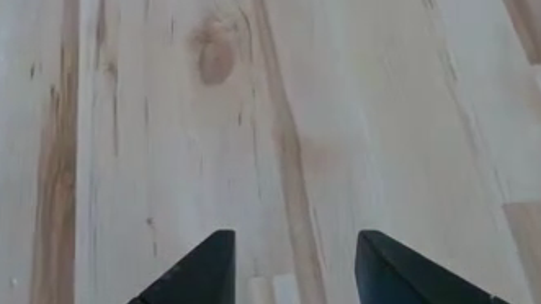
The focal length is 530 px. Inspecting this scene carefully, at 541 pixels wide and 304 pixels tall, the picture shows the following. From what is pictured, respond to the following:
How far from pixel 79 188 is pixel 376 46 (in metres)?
0.156

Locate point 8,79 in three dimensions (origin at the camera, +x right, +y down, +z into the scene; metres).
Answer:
(-0.122, -0.034, 0.244)

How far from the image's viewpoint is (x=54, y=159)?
0.228m

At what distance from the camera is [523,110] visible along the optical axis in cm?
25.3

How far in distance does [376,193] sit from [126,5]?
0.508 feet

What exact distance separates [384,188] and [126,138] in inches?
4.56

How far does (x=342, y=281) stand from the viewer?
211mm

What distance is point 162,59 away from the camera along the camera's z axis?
254mm

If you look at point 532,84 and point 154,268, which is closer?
point 154,268

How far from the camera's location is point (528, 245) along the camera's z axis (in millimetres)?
222

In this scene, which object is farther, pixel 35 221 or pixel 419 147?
pixel 419 147

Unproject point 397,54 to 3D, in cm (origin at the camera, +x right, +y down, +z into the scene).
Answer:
(6.2, -4.8, 26.3)

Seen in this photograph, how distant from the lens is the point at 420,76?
258 mm

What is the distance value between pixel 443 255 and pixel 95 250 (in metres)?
0.142

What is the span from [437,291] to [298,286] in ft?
0.449

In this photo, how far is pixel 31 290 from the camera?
202 millimetres

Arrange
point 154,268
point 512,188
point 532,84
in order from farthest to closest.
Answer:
1. point 532,84
2. point 512,188
3. point 154,268

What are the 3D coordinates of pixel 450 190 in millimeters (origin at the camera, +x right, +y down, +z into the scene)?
(78, 17, 232)

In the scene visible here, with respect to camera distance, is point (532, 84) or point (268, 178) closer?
point (268, 178)

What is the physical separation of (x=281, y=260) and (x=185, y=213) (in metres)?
0.045

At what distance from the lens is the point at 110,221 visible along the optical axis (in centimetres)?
21.7

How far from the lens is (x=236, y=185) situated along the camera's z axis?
0.746 feet

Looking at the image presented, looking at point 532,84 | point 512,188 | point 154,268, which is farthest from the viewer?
point 532,84
